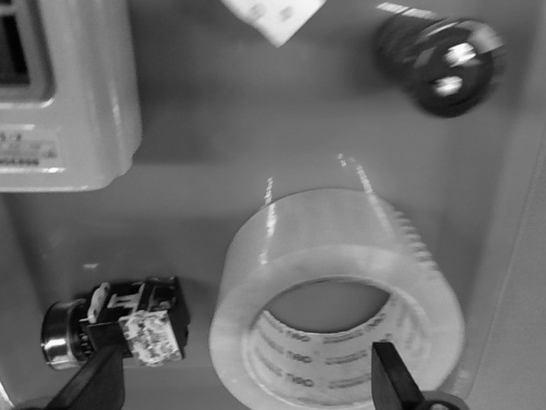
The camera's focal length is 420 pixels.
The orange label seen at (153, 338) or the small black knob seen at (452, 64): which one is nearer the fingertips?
The orange label.
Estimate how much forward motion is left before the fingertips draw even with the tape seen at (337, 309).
3 inches.
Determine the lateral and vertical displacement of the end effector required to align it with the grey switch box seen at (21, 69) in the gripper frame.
Left 3 inches, then up 4 inches.
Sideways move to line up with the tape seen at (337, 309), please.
Right 2 inches.
